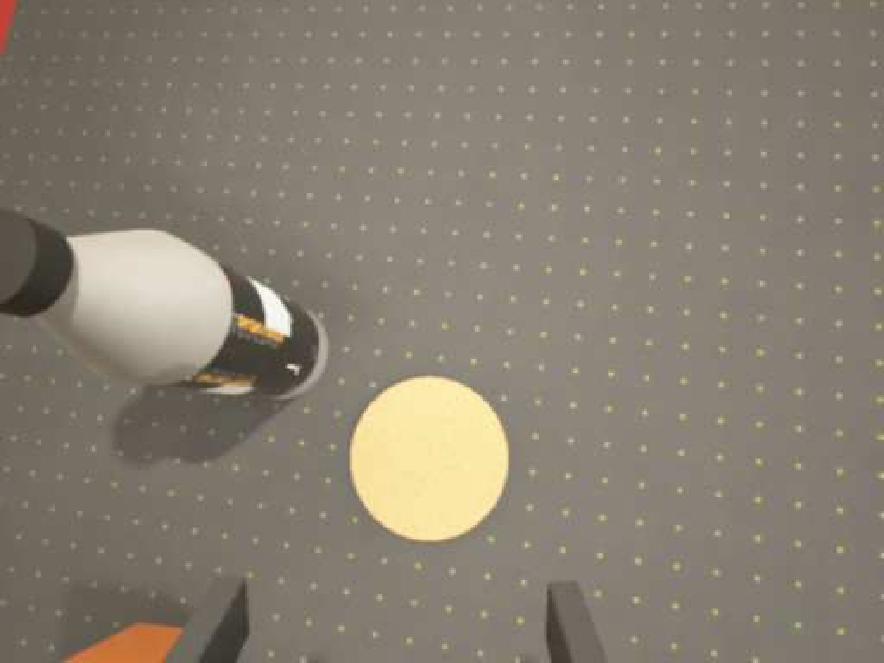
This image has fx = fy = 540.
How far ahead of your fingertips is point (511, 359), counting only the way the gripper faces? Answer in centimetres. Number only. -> 20.1
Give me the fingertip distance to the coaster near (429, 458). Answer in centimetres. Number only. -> 18.8
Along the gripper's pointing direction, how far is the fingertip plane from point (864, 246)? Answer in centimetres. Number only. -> 19.7
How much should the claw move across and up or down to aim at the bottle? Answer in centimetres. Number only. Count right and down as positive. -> -9.2, -5.9
